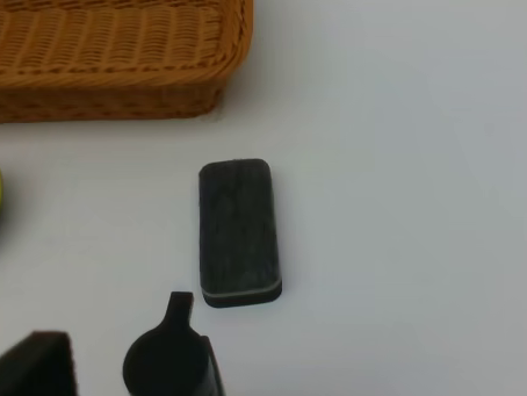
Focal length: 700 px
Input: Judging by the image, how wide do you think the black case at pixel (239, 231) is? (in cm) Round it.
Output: ~5 cm
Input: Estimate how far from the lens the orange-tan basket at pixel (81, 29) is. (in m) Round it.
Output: ~0.62 m
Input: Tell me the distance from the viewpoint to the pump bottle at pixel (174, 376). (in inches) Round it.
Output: ~10 in
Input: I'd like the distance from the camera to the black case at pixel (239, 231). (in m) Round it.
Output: ~0.45 m
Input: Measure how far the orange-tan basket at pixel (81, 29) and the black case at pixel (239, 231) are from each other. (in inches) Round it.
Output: ~11 in
